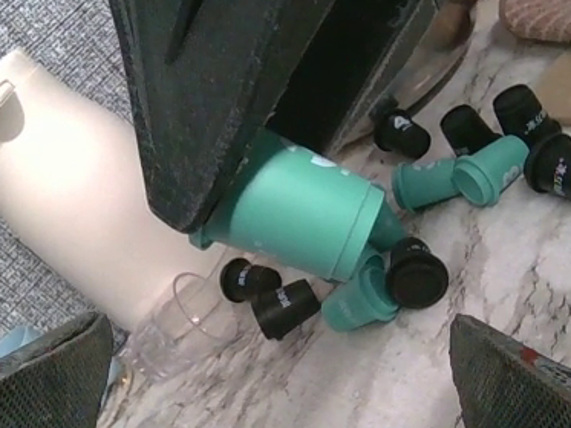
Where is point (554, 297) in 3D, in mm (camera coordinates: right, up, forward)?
(139, -43, 307)

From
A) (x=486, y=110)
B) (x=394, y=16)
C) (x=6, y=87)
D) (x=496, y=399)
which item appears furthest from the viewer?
(x=486, y=110)

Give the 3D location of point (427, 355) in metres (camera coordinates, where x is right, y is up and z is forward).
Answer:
(0.079, -0.079, 0.330)

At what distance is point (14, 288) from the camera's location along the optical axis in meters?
0.57

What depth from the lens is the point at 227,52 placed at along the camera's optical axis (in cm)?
12.1

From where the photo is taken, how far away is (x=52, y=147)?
43.8 cm

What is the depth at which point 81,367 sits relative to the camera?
12.7 centimetres

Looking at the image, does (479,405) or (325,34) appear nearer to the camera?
(479,405)

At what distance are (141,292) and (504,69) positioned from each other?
1.141 feet

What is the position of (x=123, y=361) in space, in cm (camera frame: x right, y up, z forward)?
(-13.8, -12.6, 50.3)

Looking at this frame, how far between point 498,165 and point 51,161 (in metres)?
0.31

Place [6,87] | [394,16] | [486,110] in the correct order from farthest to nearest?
1. [486,110]
2. [6,87]
3. [394,16]

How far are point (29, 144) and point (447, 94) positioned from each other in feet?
1.13

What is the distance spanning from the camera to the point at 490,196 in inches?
14.87

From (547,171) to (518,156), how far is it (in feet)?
0.12

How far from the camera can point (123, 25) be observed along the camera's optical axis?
0.421ft

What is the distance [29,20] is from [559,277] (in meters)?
0.51

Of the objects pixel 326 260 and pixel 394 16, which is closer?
pixel 326 260

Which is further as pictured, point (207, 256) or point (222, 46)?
point (207, 256)

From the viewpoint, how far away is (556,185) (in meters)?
0.34

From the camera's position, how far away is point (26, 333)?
0.49 metres

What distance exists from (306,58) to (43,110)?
330mm

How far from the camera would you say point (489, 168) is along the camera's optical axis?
0.37m
